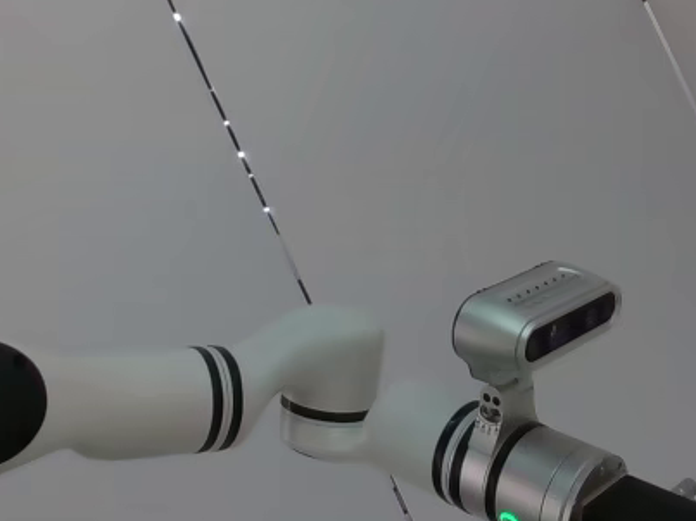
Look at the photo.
Question: What's the depth to the spot at [244, 383]?
a: 2099 millimeters b: 1093 millimeters c: 569 millimeters d: 297 millimeters
Answer: c

Question: Say the depth of the spot at [206, 264].
a: 538 millimeters b: 318 millimeters c: 187 millimeters d: 912 millimeters
Answer: d

Question: Let me know the depth of the spot at [189, 480].
a: 620 millimeters b: 915 millimeters c: 1349 millimeters
Answer: b

Question: Estimate the camera's range to the spot at [118, 389].
a: 526 millimeters b: 1102 millimeters
Answer: a

Question: From where this photo was taken, how far away is the spot at [493, 99]?
a: 940 millimeters b: 1992 millimeters
Answer: a

Question: Is the spot at [178, 219] more than 2000 millimeters from where the picture was taken?
a: No b: Yes
Answer: a

Question: How far is the spot at [50, 361] away from the spot at [189, 480]?
a: 225 millimeters b: 426 millimeters
Answer: b

